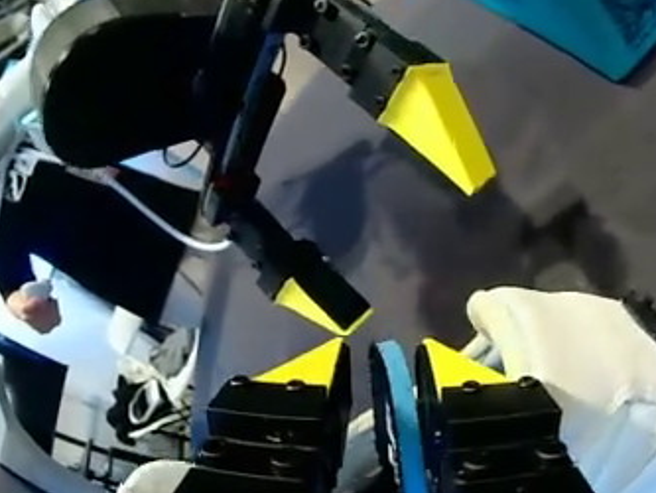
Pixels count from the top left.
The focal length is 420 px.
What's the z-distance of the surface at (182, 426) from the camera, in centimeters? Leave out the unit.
241.1
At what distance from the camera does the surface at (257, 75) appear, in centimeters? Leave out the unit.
15.4
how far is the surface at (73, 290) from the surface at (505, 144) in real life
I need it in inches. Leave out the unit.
120.5
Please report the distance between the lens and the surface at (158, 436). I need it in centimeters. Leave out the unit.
247.6
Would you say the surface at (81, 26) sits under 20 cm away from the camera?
yes
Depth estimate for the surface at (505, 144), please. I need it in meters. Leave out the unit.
0.269
